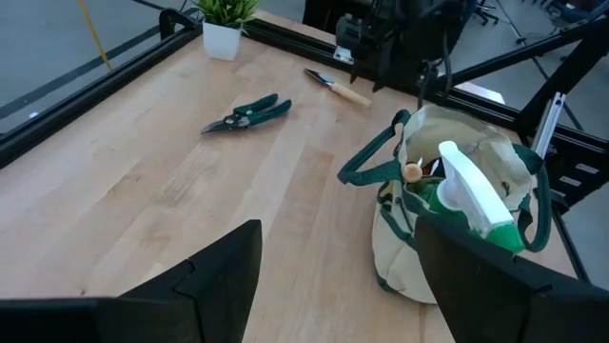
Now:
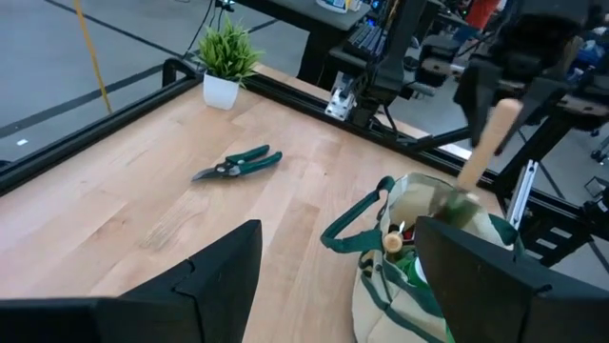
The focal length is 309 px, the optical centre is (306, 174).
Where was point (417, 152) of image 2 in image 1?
[433, 93]
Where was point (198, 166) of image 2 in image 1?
[206, 119]
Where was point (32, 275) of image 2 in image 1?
[56, 233]
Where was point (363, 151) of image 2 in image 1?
[376, 96]
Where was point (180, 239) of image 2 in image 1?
[195, 193]
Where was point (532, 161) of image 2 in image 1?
[559, 94]
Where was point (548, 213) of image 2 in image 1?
[574, 150]
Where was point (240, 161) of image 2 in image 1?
[248, 112]
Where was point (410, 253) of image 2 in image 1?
[430, 185]
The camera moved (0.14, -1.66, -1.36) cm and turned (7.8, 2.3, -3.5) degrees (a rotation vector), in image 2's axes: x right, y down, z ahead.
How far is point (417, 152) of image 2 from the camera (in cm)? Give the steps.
Same point in image 1: (433, 93)
Lens distortion: small
With the camera's turn undone = (433, 93) rotated by (-7.8, -2.3, 3.5) degrees = (419, 145)
Shift in y = 145 - 152 = -7 px, too small to triangulate
Depth ≈ 72.3 cm
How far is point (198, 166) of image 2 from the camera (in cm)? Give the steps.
Same point in image 1: (206, 119)
Lens distortion: small
With the camera's turn undone = (206, 119) rotated by (-7.8, -2.3, 3.5) degrees = (196, 155)
Shift in y = 155 - 166 = -11 px
Pixels from centre = 155 - 174 = -19 px
Depth = (focal length · move down - pixels from centre · move ahead) / shift = (309 · (-1.66) - (-19) · (-1.36)) / (-11) = (-512.94 - 25.84) / (-11) = -538.78 / (-11) = 49.0 cm
